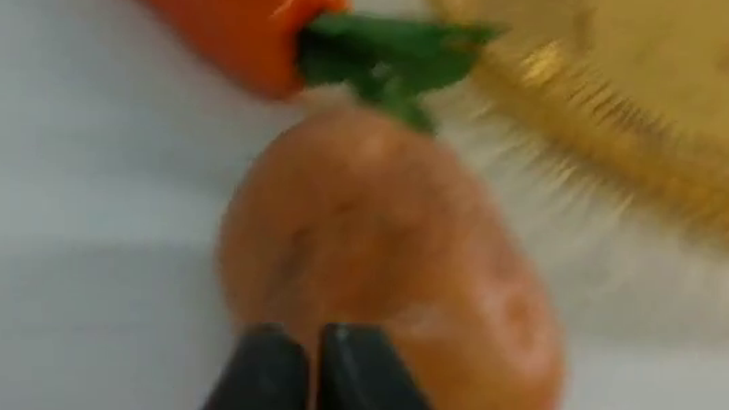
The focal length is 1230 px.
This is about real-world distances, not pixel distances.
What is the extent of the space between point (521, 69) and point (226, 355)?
0.395 ft

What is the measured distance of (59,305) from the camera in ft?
0.982

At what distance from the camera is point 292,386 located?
0.102 meters

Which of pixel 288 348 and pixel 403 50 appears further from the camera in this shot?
pixel 403 50

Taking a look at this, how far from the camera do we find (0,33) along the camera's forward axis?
37.6 centimetres

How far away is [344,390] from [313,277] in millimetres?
156

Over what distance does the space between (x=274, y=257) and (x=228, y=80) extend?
0.118 m

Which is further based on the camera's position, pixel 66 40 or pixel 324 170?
pixel 66 40

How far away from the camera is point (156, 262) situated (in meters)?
0.314

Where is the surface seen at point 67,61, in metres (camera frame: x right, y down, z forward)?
(-0.090, -0.044, 0.369)

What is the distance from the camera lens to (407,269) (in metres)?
0.250

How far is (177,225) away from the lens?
32.5 centimetres

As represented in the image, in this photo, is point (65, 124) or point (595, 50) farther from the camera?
point (595, 50)

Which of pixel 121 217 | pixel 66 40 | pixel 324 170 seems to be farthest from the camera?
pixel 66 40

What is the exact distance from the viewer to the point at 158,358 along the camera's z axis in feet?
0.955

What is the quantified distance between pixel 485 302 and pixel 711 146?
0.522ft

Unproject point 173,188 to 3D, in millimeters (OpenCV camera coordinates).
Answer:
(-52, -4, 335)

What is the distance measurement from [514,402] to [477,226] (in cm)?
3.6

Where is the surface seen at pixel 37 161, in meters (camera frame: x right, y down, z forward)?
(-0.090, -0.012, 0.335)

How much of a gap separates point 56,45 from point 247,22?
64mm

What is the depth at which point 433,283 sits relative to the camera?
24.8 centimetres

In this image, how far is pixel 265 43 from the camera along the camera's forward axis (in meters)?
0.352

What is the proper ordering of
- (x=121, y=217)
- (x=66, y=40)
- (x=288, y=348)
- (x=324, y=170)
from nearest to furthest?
(x=288, y=348), (x=324, y=170), (x=121, y=217), (x=66, y=40)
